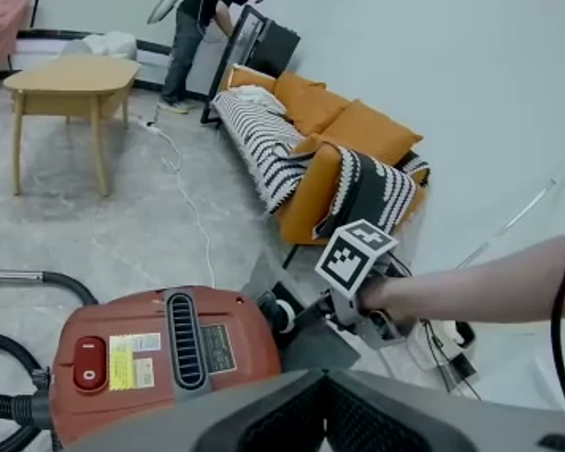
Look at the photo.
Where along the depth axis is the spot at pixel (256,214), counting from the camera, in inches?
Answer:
It's roughly 50.9 in from the lens.
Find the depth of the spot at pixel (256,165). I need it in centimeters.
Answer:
Its depth is about 110.2 cm.
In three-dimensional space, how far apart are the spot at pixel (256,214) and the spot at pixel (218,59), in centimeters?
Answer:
Best guess: 220.9 cm.
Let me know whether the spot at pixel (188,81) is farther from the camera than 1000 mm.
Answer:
Yep.
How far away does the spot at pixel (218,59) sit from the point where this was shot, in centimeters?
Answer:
Approximately 244.4 cm.
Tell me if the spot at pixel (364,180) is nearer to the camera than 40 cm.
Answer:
Nope.
